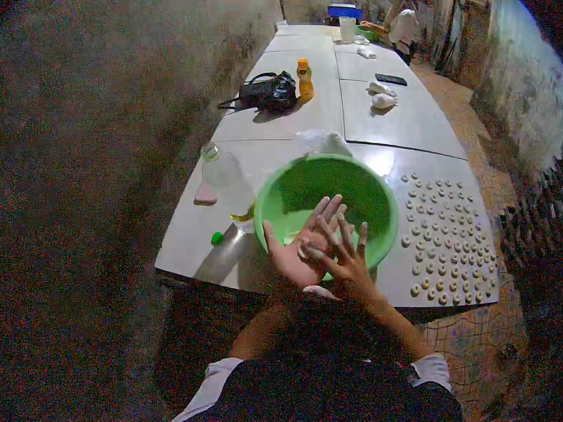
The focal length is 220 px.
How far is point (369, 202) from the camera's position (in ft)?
1.417

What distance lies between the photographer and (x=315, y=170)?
1.615 feet

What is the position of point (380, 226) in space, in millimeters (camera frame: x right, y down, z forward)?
(198, 30, 401)

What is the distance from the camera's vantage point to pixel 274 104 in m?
0.792

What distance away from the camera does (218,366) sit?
275mm

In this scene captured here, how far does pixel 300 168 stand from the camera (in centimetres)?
50.4

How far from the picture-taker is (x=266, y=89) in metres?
0.836

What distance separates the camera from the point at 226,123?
0.826 metres

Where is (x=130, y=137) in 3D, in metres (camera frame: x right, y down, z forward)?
(-0.515, -0.260, 0.578)

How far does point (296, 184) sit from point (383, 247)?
24.2 cm

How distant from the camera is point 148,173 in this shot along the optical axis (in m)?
0.573

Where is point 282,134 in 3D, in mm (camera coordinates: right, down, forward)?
(7, -263, 708)

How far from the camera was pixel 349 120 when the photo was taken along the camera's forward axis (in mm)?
717
